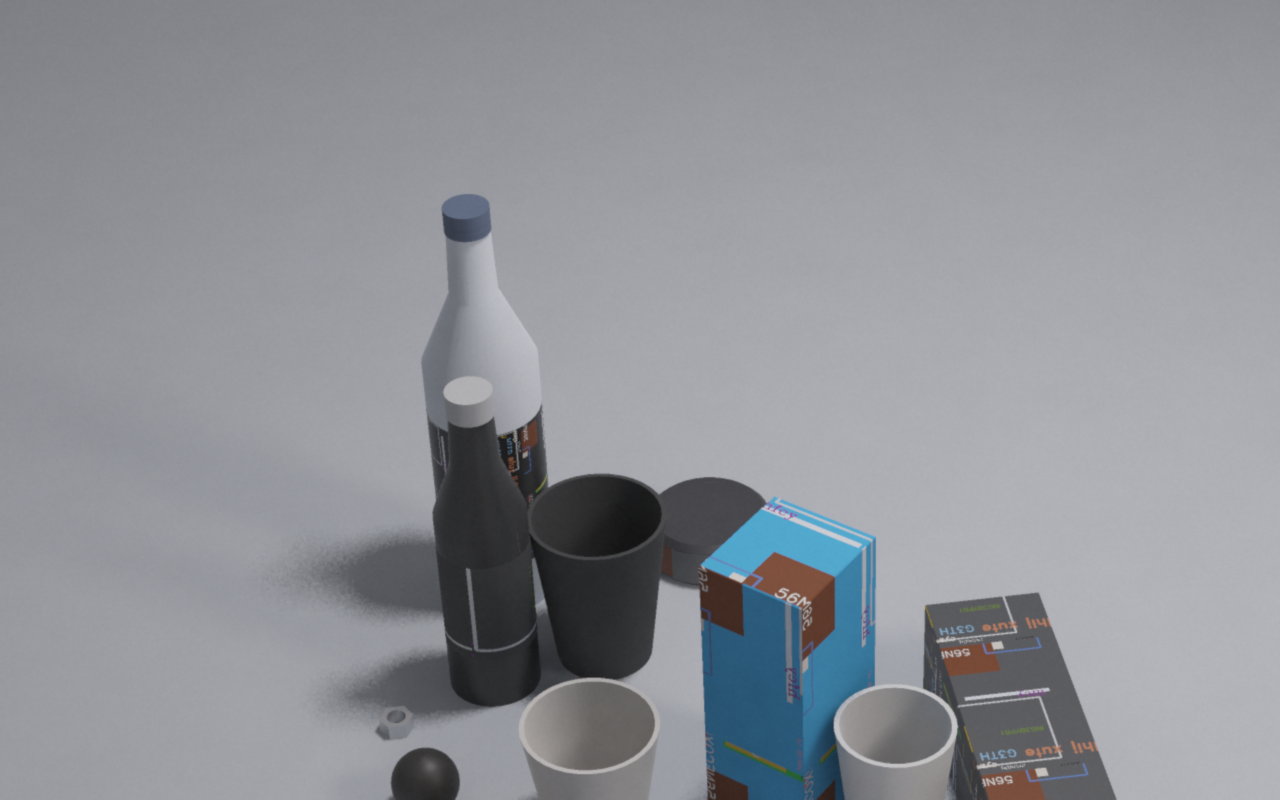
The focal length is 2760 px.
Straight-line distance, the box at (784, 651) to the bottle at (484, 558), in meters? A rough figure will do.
0.2
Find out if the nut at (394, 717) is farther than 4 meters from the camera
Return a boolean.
false
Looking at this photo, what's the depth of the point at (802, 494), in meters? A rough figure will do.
2.0
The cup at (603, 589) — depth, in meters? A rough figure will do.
1.8
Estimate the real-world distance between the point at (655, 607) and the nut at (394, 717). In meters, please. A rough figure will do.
0.2
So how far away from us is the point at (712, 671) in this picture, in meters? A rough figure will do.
1.6
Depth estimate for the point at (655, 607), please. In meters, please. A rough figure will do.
1.8
